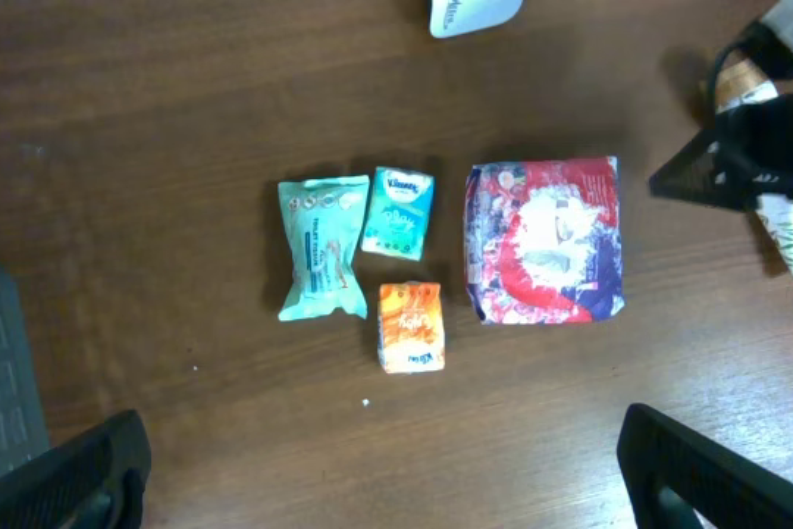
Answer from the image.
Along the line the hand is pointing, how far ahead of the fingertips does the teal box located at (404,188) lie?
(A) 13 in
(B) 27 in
(A) 13 in
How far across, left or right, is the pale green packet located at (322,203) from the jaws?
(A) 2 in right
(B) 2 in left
(B) 2 in left
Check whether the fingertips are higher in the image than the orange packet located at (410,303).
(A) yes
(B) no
(B) no
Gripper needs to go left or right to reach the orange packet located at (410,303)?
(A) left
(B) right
(B) right
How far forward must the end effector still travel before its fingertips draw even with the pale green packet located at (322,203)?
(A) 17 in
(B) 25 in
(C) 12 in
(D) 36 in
(C) 12 in
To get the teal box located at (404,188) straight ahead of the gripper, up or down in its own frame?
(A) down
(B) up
(A) down
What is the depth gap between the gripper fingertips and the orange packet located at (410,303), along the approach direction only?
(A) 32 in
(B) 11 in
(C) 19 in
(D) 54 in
(B) 11 in
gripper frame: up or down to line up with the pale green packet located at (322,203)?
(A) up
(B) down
(B) down
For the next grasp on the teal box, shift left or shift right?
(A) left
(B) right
(B) right
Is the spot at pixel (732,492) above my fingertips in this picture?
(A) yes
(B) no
(B) no
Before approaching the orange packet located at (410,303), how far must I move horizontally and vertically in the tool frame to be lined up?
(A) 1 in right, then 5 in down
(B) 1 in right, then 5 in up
(A) 1 in right, then 5 in down
